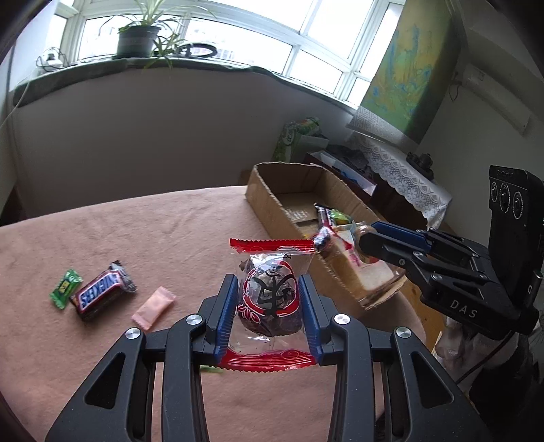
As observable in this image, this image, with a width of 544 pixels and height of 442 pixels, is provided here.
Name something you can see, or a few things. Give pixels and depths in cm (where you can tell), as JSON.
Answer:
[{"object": "green candy", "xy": [66, 288]}, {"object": "box", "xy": [272, 201], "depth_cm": 26.5}, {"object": "pink packet", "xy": [153, 308], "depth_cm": 17.1}, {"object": "dark pastry", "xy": [270, 299], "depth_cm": 10.3}, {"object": "table", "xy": [153, 221], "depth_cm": 25.1}]

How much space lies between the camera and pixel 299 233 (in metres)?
0.228

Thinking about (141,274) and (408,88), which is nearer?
(141,274)

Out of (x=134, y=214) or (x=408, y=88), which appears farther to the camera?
(x=408, y=88)

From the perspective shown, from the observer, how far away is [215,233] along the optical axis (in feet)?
0.900

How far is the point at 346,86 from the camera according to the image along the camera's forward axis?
167.1 centimetres

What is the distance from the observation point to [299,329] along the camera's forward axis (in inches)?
3.94

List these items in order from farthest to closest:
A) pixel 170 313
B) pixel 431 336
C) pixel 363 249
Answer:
pixel 431 336 > pixel 170 313 > pixel 363 249

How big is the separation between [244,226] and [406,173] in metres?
1.018

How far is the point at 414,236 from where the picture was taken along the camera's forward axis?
15.4 centimetres

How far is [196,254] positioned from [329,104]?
0.967m

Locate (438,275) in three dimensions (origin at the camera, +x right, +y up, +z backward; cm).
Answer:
(10.5, -3.0, -9.5)

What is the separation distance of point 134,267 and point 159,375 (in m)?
0.121

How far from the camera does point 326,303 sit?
9.2 centimetres

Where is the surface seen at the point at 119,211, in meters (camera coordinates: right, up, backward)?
(-0.207, 0.021, -0.239)

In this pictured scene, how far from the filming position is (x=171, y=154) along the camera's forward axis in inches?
26.14

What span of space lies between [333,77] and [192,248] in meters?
2.127

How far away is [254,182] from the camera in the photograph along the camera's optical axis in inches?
11.93
